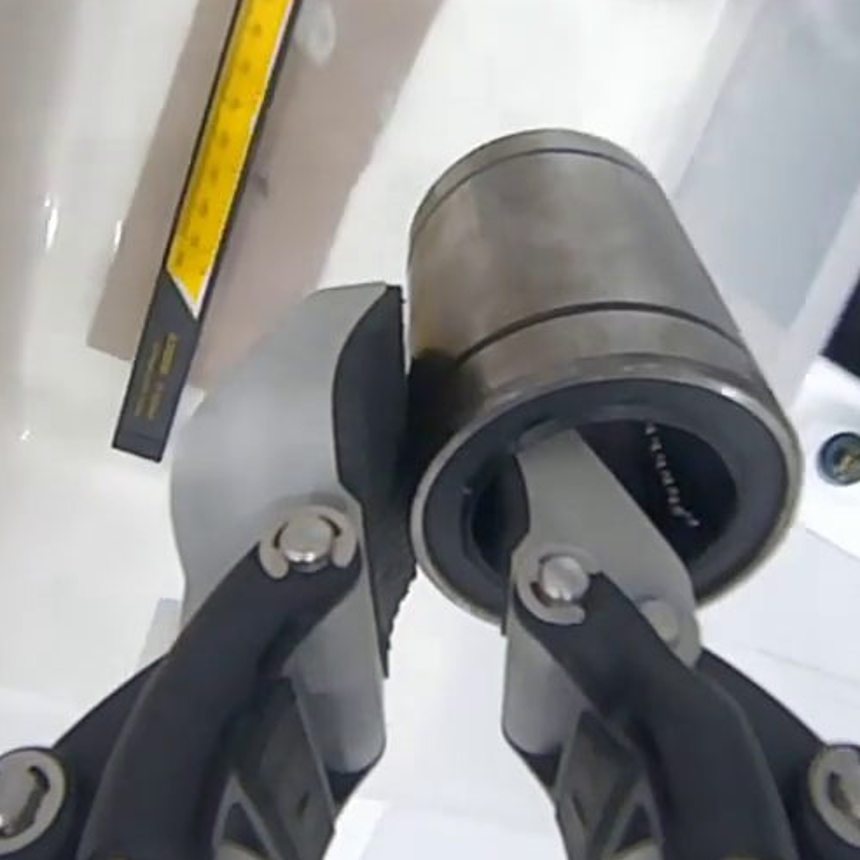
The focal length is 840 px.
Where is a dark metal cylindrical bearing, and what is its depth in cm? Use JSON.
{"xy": [561, 292], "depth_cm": 11.9}
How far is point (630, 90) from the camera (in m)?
0.240
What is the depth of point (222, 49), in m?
0.222
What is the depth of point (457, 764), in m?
0.212
